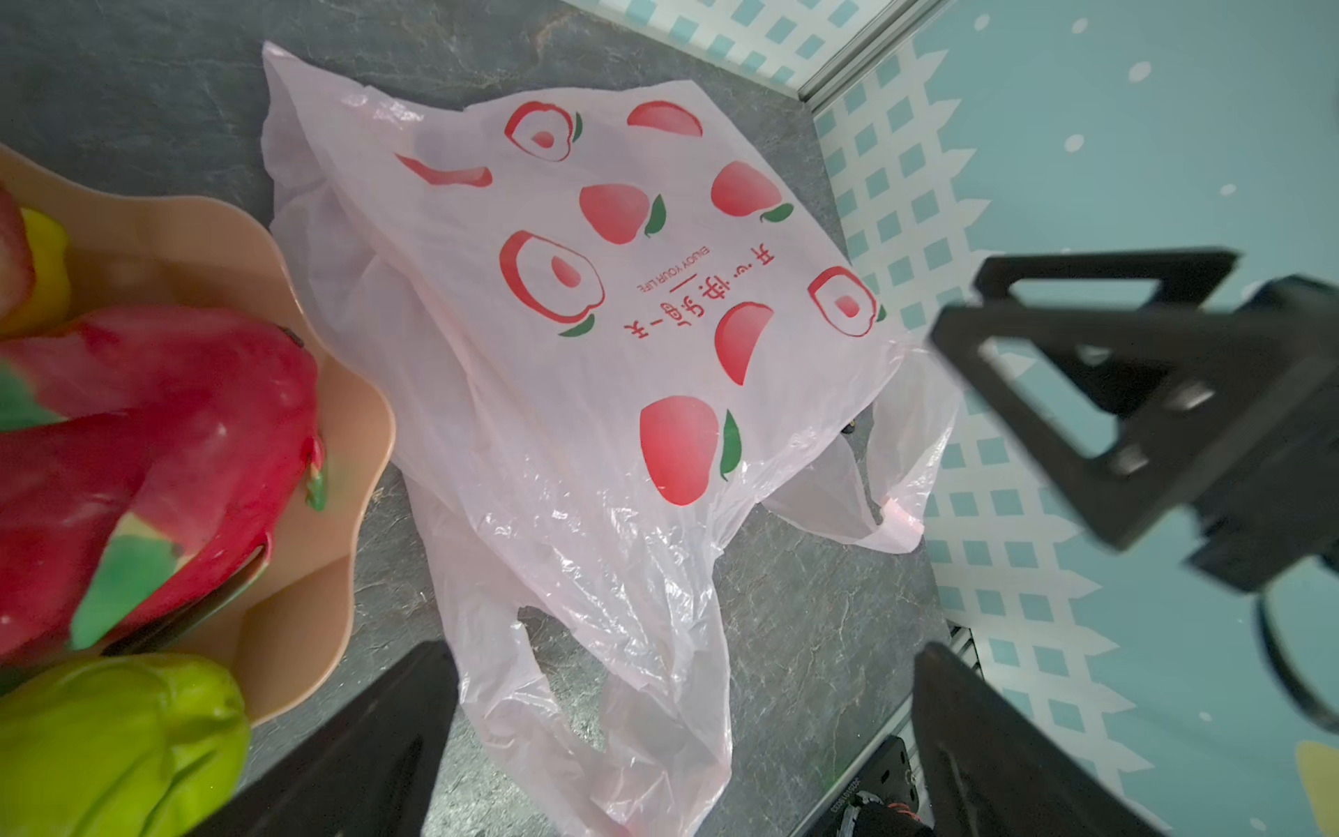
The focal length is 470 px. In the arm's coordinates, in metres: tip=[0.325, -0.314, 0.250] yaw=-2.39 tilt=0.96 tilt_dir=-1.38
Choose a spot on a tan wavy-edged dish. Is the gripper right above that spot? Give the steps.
Tan wavy-edged dish: pixel (364, 434)
Spot straight below the gripper: (440, 603)
Error right in the picture ≈ -0.050 m
Error up in the picture ≈ 0.074 m
Picture right, in the arm's axes = (cos(yaw), sin(yaw)) = (cos(-2.39), sin(-2.39)) = (-0.731, -0.683)
Picture up, in the arm's axes = (-sin(yaw), cos(yaw)) = (0.683, -0.731)
Move = error right · picture right + error up · picture up = -0.050 · (-0.731, -0.683) + 0.074 · (0.683, -0.731) = (0.087, -0.020) m
Target = tip + move = (0.325, -0.314) + (0.087, -0.020) = (0.412, -0.334) m
Distance to move = √(0.087² + (-0.020)²) = 0.089 m
Lined up (within 0.02 m)? 0.089 ≥ 0.02, so no
